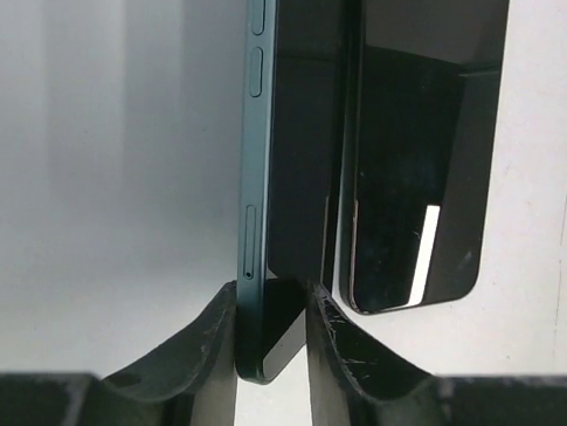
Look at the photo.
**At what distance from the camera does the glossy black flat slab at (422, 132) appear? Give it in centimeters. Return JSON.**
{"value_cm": 19.2}

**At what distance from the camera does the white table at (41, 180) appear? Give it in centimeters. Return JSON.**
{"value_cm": 14.2}

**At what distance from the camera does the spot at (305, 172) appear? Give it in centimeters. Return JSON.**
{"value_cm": 16.3}

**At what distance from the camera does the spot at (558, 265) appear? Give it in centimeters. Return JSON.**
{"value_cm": 25.0}

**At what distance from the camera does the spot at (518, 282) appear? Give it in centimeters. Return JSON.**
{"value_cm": 24.0}

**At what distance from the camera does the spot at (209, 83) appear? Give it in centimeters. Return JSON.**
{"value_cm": 15.9}

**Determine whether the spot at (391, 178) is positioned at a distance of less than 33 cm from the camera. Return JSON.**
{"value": true}

